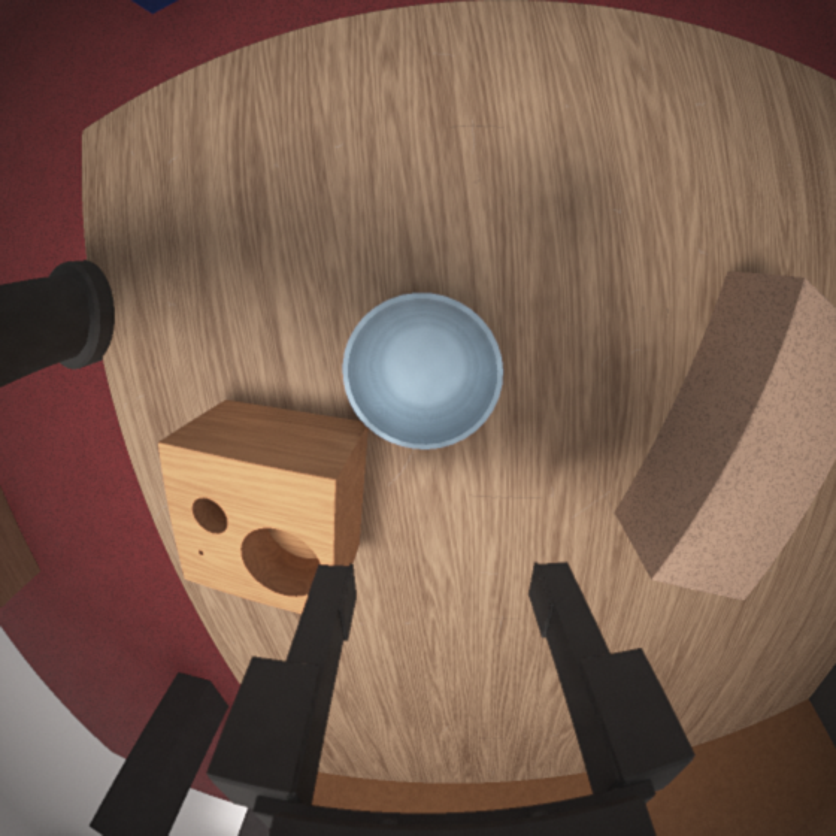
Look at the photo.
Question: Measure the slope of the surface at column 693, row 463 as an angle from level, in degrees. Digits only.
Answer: 90

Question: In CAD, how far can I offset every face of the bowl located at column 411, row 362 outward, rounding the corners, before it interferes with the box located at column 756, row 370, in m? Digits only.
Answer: 0.120

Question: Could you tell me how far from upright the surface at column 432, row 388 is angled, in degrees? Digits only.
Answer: 90

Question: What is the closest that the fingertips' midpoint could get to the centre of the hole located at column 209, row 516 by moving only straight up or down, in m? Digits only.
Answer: 0.132

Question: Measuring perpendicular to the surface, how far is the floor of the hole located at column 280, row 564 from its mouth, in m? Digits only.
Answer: 0.038

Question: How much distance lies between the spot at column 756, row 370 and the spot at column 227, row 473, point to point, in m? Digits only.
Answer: 0.285

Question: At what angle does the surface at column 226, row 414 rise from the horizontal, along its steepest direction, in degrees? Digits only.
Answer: 90

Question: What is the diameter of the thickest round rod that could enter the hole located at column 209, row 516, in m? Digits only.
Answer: 0.025

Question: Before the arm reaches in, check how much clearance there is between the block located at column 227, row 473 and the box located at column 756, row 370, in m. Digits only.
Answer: 0.182

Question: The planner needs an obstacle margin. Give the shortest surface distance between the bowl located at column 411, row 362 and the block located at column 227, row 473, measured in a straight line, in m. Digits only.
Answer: 0.008

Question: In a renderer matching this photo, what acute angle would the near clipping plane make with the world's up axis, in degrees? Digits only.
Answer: 70

